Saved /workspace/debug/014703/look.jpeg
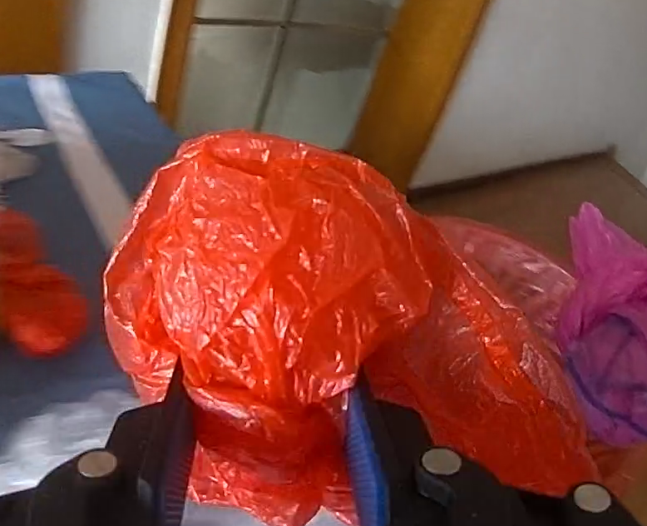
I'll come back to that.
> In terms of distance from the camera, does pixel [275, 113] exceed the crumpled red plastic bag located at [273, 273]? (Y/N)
Y
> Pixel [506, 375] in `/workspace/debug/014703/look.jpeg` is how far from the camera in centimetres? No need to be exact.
About 12 cm from the camera.
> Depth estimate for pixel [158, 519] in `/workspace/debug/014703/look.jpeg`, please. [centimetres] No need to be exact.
About 7 cm from the camera.
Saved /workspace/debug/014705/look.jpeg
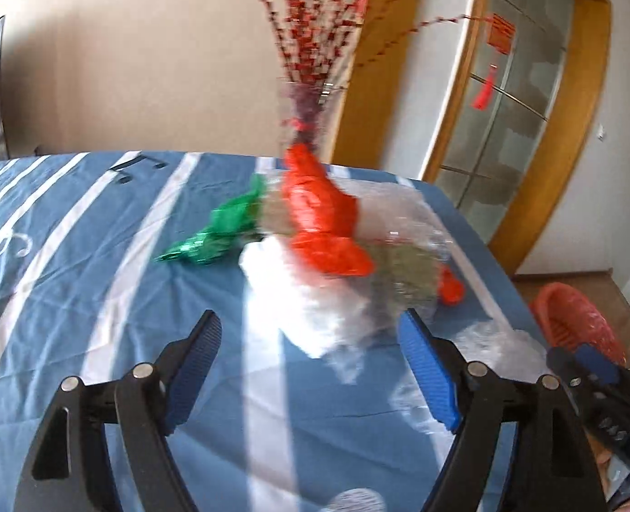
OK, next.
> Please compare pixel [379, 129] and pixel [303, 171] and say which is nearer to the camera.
Pixel [303, 171] is closest.
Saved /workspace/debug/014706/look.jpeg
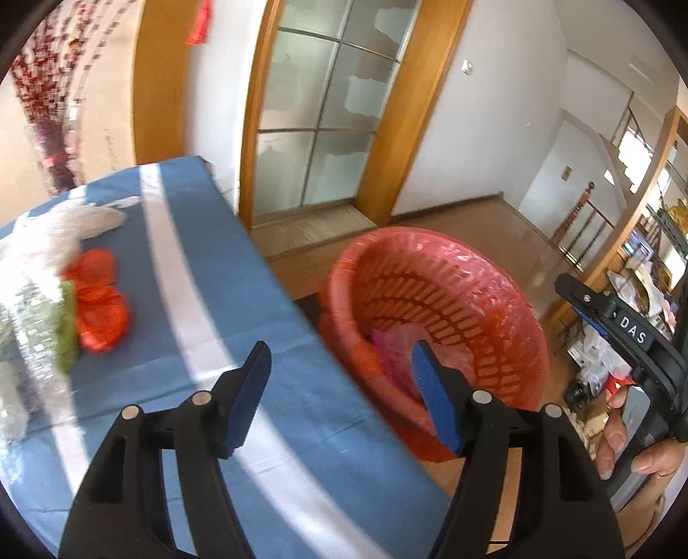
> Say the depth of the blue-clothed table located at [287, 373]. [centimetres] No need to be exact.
Around 16 cm.
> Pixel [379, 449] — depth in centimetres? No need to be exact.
About 14 cm.
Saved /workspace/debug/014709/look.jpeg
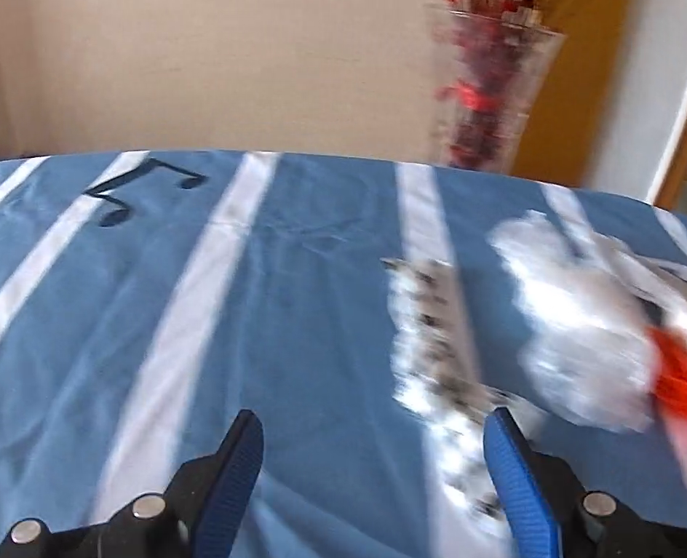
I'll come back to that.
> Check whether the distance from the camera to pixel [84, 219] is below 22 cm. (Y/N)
N
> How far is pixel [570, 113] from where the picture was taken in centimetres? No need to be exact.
The depth is 67 cm.
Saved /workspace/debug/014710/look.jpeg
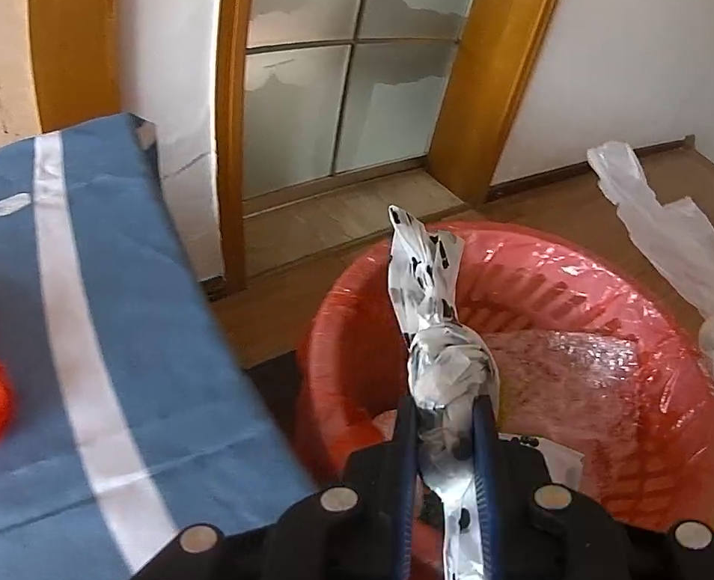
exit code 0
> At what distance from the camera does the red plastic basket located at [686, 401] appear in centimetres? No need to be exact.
It's roughly 26 cm from the lens.
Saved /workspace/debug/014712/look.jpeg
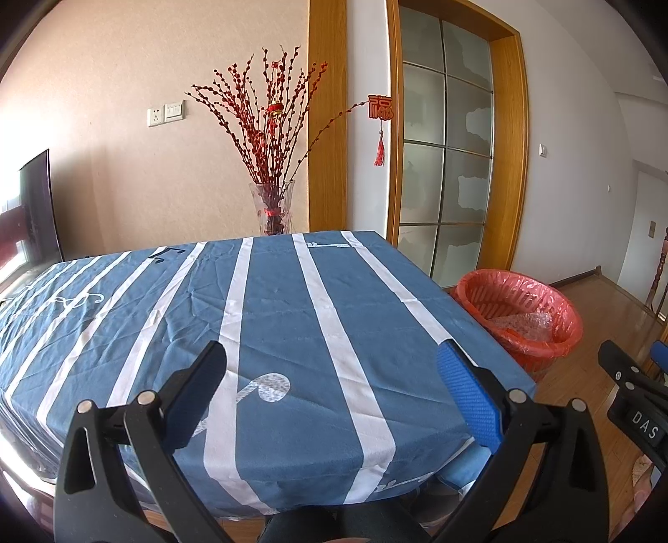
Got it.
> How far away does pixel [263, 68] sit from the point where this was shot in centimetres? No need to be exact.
It's roughly 74 cm from the lens.
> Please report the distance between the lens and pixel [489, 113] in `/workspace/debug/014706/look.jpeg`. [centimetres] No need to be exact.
About 153 cm from the camera.
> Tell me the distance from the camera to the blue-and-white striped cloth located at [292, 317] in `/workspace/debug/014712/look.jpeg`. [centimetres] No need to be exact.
Depth: 34 cm.
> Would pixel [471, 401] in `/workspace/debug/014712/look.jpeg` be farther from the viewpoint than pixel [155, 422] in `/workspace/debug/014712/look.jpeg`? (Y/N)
Y
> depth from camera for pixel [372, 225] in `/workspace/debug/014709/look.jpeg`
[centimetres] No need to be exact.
30 cm from the camera.
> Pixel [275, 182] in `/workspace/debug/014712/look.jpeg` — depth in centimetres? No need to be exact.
Roughly 66 cm from the viewpoint.
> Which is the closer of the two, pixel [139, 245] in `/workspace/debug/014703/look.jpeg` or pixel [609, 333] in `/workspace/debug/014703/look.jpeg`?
Pixel [139, 245] in `/workspace/debug/014703/look.jpeg`, I think.
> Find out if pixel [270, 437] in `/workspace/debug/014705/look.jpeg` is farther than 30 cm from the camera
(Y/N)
N
